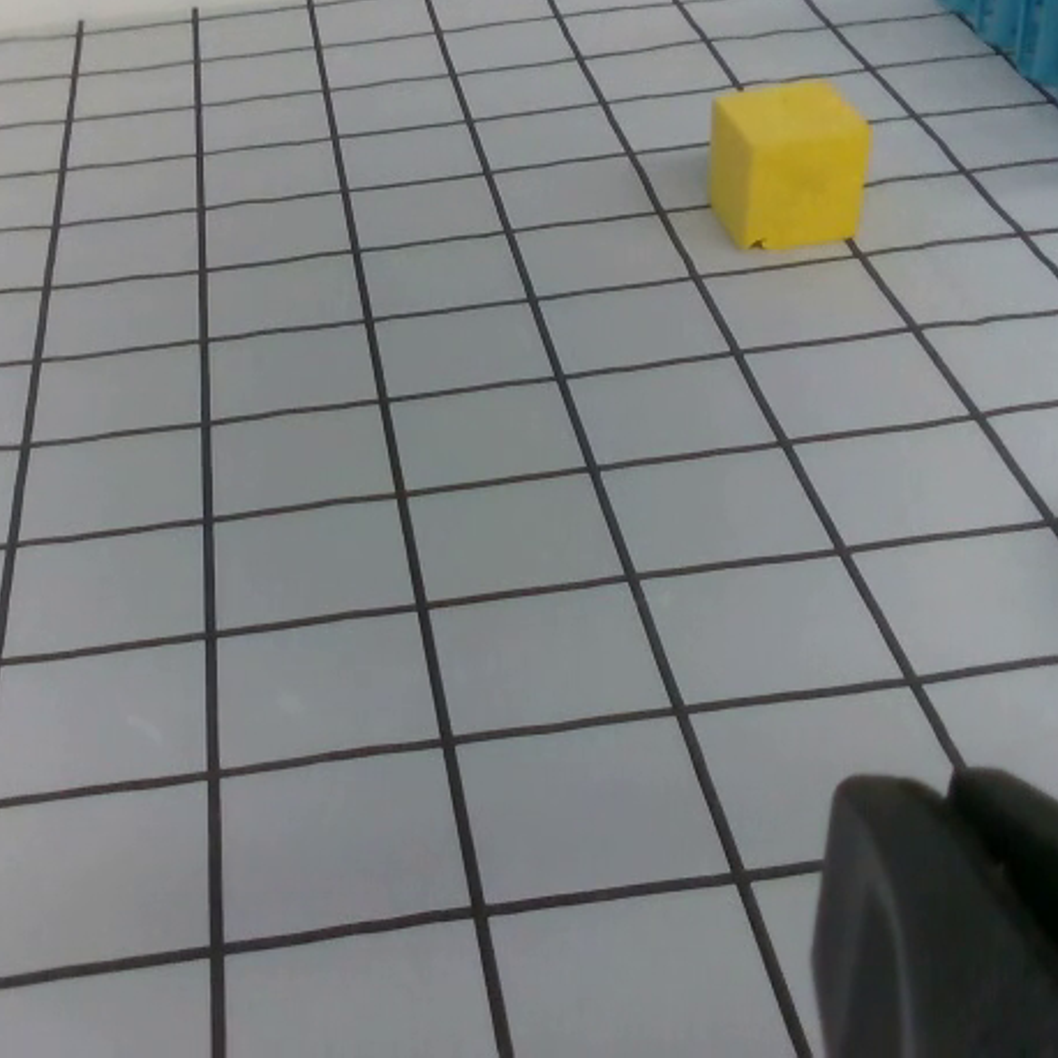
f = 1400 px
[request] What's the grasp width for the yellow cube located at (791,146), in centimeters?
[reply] 4.9cm
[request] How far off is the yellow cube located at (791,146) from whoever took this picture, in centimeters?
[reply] 42.7cm
